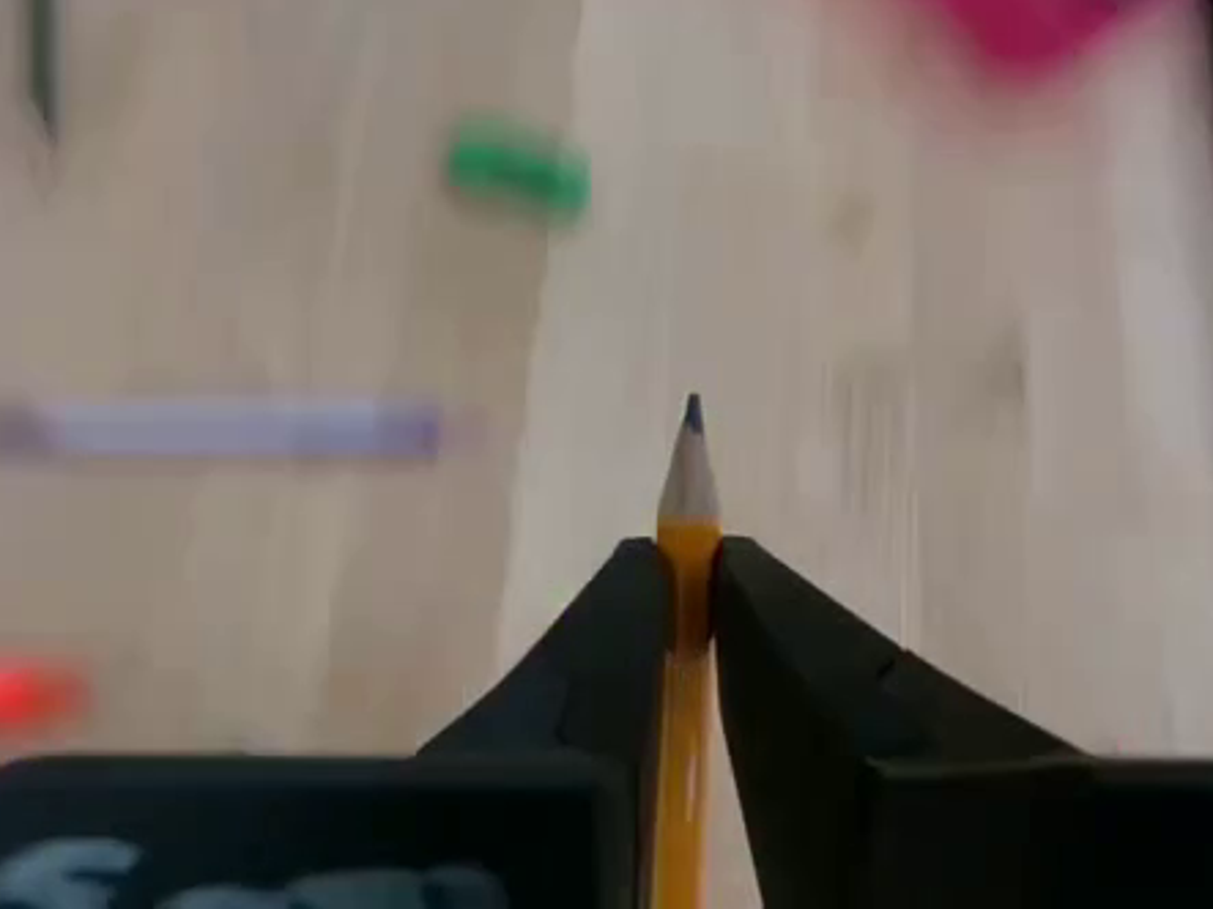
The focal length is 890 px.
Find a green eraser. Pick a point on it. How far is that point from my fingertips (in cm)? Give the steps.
Where the fingertips would meet: at (680, 571), depth ≈ 10.9 cm
Green eraser: at (510, 165), depth ≈ 30.2 cm
Ahead = object depth − fingertip depth = 30.2 − 10.9 = 19.3 cm
Right of the fingertips ≈ -3.9 cm
Down from the fingertips ≈ -10.5 cm
Straight-line distance = √(ahead² + right² + down²) = √(19.3² + (-3.9)² + (-10.5)²) = 22.3 cm
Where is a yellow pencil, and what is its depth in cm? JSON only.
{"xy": [685, 502], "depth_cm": 10.3}
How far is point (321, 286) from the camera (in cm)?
27.8
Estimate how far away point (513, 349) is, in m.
0.29
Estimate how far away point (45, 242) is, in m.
0.26
